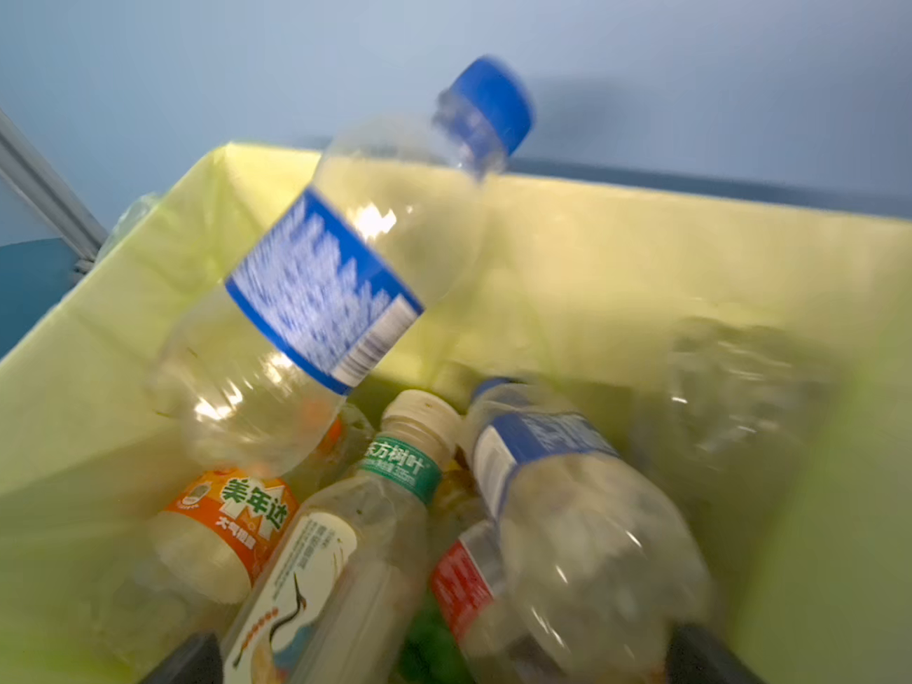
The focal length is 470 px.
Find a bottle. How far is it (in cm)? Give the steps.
Pixel: (270, 351)
Edges: (288, 209), (414, 320)
Apparent size = √((414 − 288)² + (320 − 209)²) = 168 px
Real size ≈ 5.8 cm
Distance from the camera = focal length × real size / apparent size = 470 × 5.8 / 168 = 16.2 cm
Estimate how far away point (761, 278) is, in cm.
16.3
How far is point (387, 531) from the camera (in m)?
0.214
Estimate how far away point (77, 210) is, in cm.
55.1
